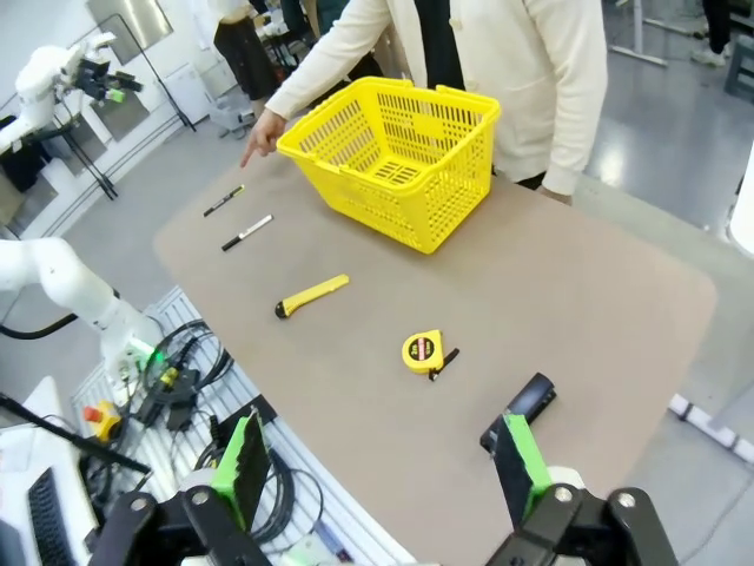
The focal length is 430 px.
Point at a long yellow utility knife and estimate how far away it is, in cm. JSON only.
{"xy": [284, 309], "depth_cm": 74.7}
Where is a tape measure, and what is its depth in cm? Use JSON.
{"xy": [422, 348], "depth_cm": 61.5}
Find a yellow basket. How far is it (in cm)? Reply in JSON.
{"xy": [396, 153], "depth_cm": 91.2}
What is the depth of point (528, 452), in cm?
12.1
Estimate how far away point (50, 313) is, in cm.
283.0
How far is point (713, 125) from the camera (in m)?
1.90
